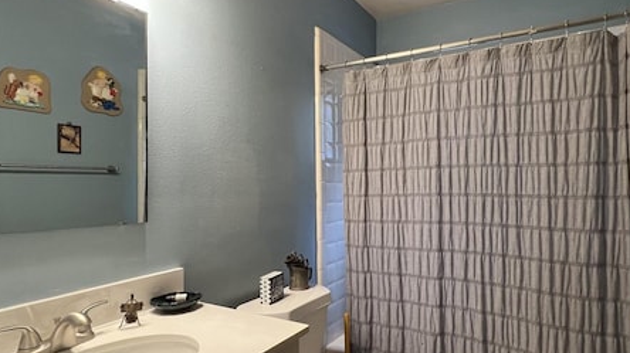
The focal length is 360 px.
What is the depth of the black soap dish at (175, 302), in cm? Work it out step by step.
Edge pixels: (150, 305), (201, 299)
True span ~ 15.8 cm
Apparent span = sqrt((201 - 150)**2 + (305 - 299)**2) = 51 px
Distance from the camera = focal length * true span / apparent span = 360 * 15.8 / 51 = 111.5 cm
